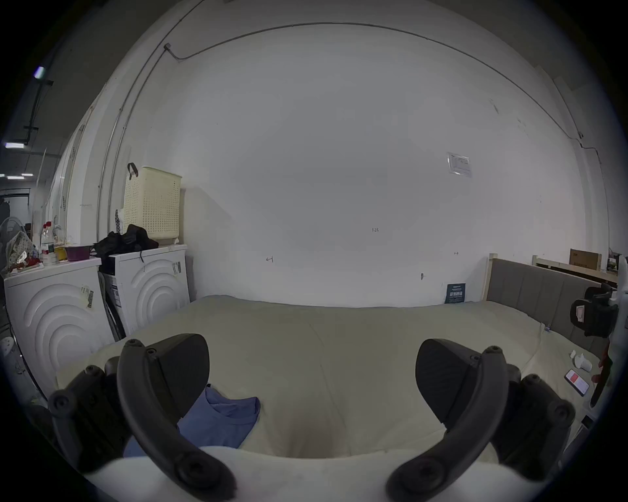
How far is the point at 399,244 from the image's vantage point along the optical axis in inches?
41.88

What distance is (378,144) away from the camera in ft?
3.300

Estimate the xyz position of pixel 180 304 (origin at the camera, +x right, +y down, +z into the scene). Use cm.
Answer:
(-88.5, 35.1, 98.7)

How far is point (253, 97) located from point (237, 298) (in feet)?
4.910

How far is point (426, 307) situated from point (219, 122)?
196.2cm

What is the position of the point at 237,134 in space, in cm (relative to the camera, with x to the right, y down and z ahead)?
(-54.0, -83.3, 107.0)

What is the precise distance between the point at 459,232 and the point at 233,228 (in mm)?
1531

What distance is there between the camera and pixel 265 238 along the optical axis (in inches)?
44.50

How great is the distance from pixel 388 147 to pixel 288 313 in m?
1.170

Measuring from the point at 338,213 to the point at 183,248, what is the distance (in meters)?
1.045

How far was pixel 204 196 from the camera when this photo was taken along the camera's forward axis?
1.141 metres

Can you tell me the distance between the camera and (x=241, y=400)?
350mm

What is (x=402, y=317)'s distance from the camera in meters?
0.896

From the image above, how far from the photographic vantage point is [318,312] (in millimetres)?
983

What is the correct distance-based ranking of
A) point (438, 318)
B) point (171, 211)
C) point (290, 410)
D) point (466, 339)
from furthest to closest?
1. point (171, 211)
2. point (438, 318)
3. point (466, 339)
4. point (290, 410)

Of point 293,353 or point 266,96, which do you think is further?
point 266,96

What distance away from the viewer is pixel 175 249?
96.7 cm

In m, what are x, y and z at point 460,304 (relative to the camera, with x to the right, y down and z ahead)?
(1.007, 0.364, 0.986)

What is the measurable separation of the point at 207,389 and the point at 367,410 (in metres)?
0.425

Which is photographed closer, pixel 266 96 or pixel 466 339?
pixel 466 339

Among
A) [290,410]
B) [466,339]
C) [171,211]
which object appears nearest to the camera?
[290,410]

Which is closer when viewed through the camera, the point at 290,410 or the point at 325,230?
the point at 290,410

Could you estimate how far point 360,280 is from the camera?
3.613 feet
